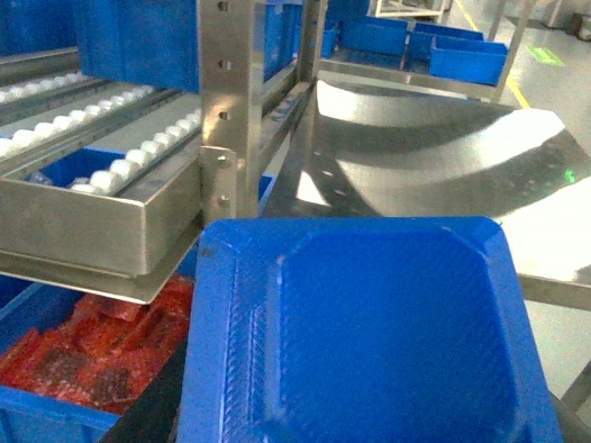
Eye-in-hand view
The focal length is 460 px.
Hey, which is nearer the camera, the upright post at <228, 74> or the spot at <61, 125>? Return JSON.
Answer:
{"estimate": "upright post at <228, 74>"}
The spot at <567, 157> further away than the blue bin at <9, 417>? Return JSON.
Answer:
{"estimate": true}
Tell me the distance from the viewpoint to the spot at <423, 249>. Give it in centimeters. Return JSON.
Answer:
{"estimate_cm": 6.5}
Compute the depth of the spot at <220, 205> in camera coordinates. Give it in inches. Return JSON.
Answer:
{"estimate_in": 19.6}
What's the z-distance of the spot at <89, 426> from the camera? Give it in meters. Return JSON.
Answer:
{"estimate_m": 0.609}
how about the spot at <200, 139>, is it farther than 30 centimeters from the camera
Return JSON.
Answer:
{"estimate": true}
